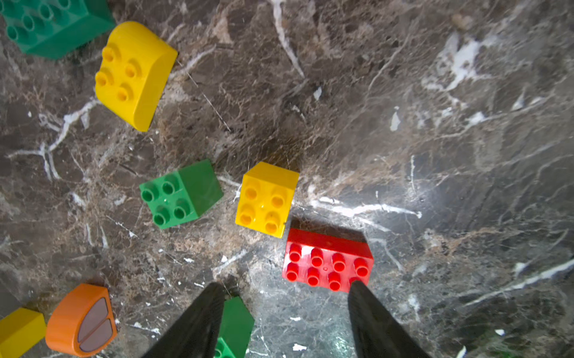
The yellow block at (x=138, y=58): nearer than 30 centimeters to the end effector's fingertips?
Yes

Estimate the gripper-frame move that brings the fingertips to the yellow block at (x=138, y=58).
Go 9.7 centimeters to the left, 9.4 centimeters up and 8.5 centimeters forward.

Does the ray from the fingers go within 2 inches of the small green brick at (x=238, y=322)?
No

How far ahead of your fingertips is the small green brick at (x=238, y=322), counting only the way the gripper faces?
Roughly 4.3 centimeters ahead of the tips.

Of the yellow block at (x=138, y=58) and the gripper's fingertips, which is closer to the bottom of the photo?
The gripper's fingertips are closer to the bottom edge than the yellow block at (x=138, y=58).

